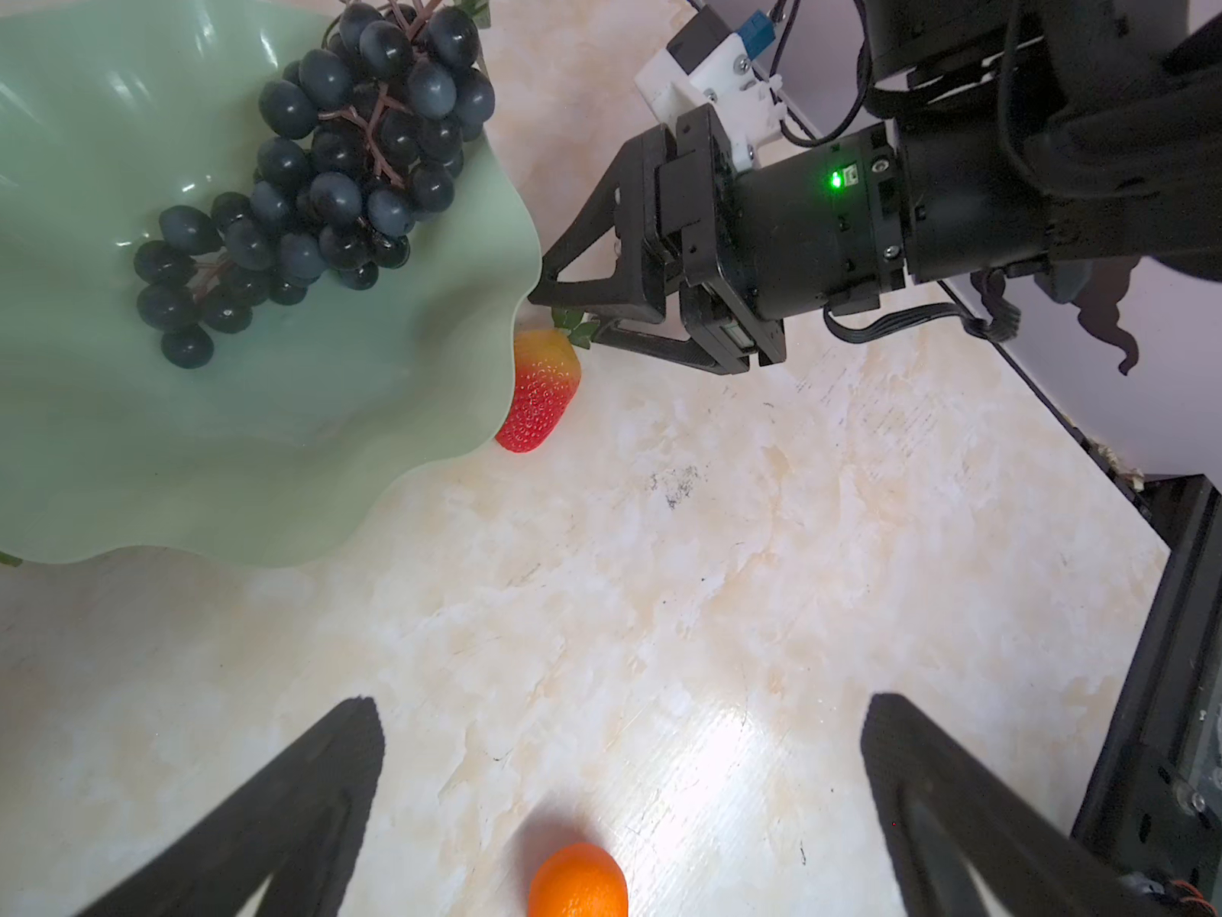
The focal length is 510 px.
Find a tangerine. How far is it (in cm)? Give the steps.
Location: (578, 881)
Opposite edges: (532, 879), (625, 879)
Apparent size = 625 - 532 = 93 px
Real size ≈ 3.7 cm
Distance = focal length * real size / apparent size = 510 * 3.7 / 93 = 20.3 cm
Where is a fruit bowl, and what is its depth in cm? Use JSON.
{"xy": [76, 444], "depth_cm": 18.1}
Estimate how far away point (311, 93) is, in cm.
19.6
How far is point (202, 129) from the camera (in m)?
0.228
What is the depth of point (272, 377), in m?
0.237
